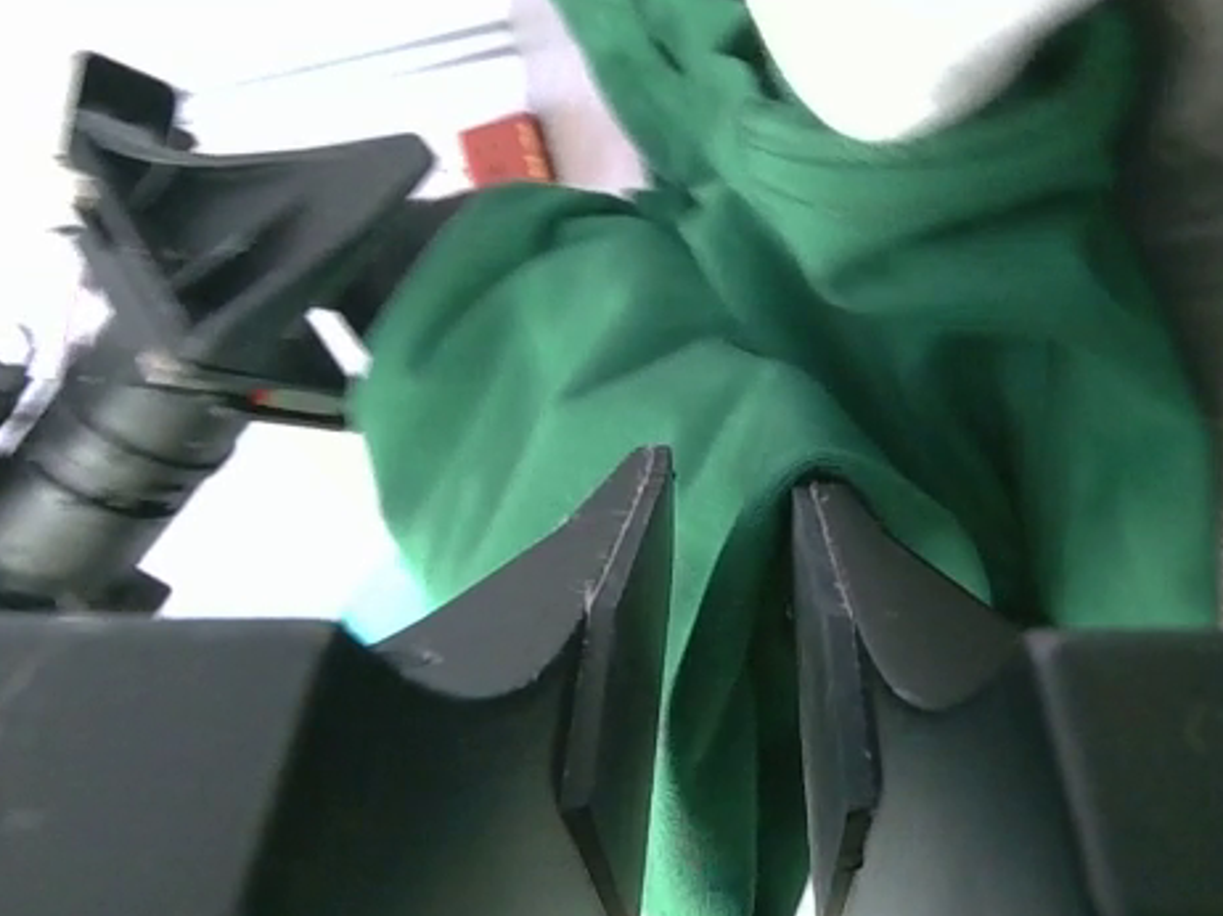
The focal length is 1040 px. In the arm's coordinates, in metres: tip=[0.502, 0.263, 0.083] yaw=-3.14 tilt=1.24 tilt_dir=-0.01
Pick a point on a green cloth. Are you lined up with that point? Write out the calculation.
Green cloth: at (906, 274)
Spot straight below the gripper: (1033, 384)
Offset right in the image ≈ -0.010 m
Offset up in the image ≈ 0.021 m
Image right, in the arm's axes = (cos(yaw), sin(yaw)) = (cos(-3.14), sin(-3.14)) = (-1.000, -0.002)
Image up, in the arm's axes = (-sin(yaw), cos(yaw)) = (0.002, -1.000)
Move = offset right * image right + offset up * image up = -0.010 * (-1.000, -0.002) + 0.021 * (0.002, -1.000) = (0.010, -0.021) m
Goal = tip + move = (0.502, 0.263) + (0.010, -0.021) = (0.512, 0.242) m
Length of the move = sqrt(0.010^2 + (-0.021)^2) = 0.023 m
Lined up (within 0.02 m)? 0.023 >= 0.02, so no
